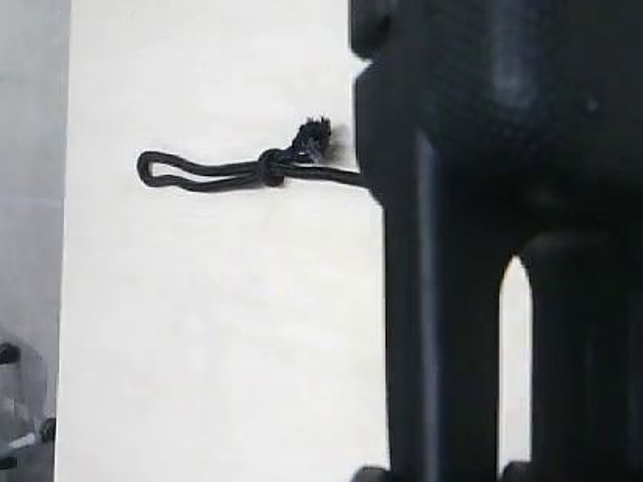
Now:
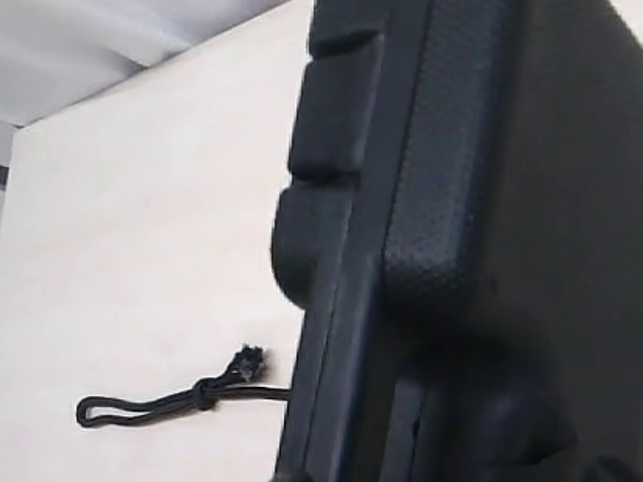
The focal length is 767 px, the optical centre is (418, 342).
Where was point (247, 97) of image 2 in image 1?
out of view
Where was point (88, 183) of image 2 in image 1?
out of view
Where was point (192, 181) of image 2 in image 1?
out of view
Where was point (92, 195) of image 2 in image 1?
out of view
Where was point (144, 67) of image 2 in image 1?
out of view
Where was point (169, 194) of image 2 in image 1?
out of view
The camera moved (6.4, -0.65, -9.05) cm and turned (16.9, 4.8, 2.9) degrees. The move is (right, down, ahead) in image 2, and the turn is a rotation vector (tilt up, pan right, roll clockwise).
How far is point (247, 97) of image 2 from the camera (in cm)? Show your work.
In image 1: out of view, so can't triangulate
Depth by eye: about 54.5 cm
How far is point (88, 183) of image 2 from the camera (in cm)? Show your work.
In image 1: out of view, so can't triangulate
Depth by eye: about 65.5 cm
